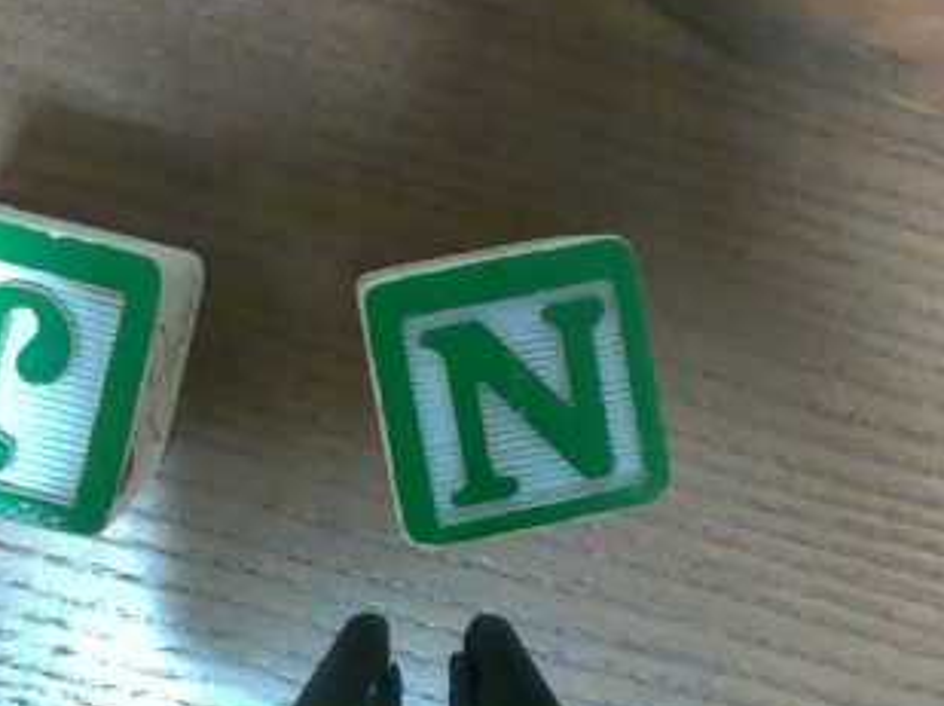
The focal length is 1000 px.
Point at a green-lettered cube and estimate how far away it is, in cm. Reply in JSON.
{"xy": [508, 325], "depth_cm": 10.3}
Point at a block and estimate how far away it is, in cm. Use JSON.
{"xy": [19, 325], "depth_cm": 10.0}
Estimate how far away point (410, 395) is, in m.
0.102
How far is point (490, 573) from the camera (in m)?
0.137
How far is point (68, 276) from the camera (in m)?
0.100
